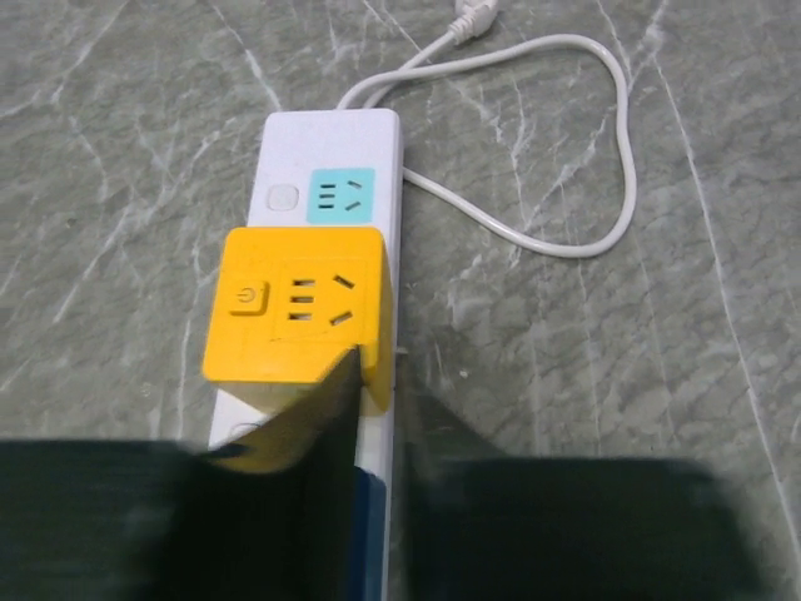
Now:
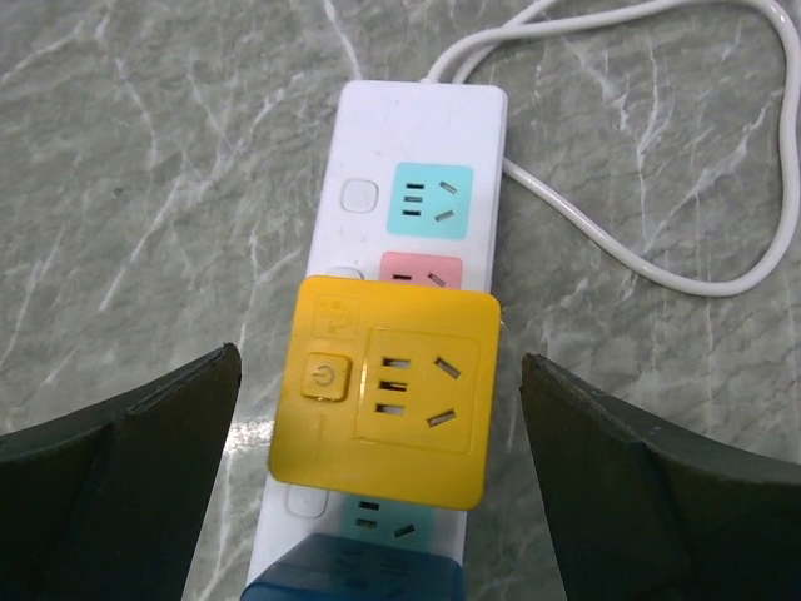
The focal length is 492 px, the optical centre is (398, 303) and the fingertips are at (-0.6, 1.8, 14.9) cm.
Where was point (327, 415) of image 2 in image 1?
[249, 326]
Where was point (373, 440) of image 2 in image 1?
[288, 340]
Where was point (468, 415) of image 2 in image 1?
[362, 313]
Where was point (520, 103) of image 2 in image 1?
[415, 128]
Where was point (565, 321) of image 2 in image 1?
[465, 289]
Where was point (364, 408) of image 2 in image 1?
[280, 317]
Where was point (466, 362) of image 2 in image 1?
[357, 276]
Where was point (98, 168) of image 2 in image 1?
[53, 205]
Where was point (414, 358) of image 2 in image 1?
[318, 278]
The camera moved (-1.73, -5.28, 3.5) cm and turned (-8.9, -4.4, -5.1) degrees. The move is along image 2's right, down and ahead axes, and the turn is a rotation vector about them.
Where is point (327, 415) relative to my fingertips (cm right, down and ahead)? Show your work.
Same point in image 1: (249, 326)
Lens distortion: small
Corrected for the turn = (249, 326) rotated by (8.9, 4.4, 5.1) degrees = (291, 238)
Parallax in y = 238 - 415 = -177 px
Pixels from centre = 238 - 303 = -65 px
Depth = (focal length * move down - pixels from centre * move ahead) / parallax = (492 * (-5.28) - (-65) * 3.5) / (-177) = (-2597.76 - (-227.5)) / (-177) = -2370.26 / (-177) = 13.4 cm
Right of the camera = (x - centre x) * depth / focal length = (327 - 398) * 13.4 / 492 = -1.9 cm
Down from the camera = (y - centre y) * depth / focal length = (415 - 303) * 13.4 / 492 = 3.1 cm
From the fingertips = (right, down, depth) - fingertips = (-1.9, 3.1, 13.4) - (-0.6, 1.8, 14.9) = (-1.3, 1.3, -1.5) cm
Would the fingertips close on that exact spot? yes
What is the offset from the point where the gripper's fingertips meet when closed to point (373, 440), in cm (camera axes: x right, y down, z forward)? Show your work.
Same point in image 1: (288, 340)
Lens distortion: small
Corrected for the turn = (288, 340) rotated by (8.9, 4.4, 5.1) degrees = (328, 255)
Parallax in y = 255 - 440 = -185 px
Pixels from centre = 255 - 303 = -48 px
Depth = (focal length * move down - pixels from centre * move ahead) / parallax = (492 * (-5.28) - (-48) * 3.5) / (-185) = (-2597.76 - (-168)) / (-185) = -2429.76 / (-185) = 13.1 cm
Right of the camera = (x - centre x) * depth / focal length = (373 - 398) * 13.1 / 492 = -0.7 cm
Down from the camera = (y - centre y) * depth / focal length = (440 - 303) * 13.1 / 492 = 3.6 cm
From the fingertips = (right, down, depth) - fingertips = (-0.7, 3.6, 13.1) - (-0.6, 1.8, 14.9) = (-0.1, 1.8, -1.8) cm
Would the fingertips close on that exact spot? maybe
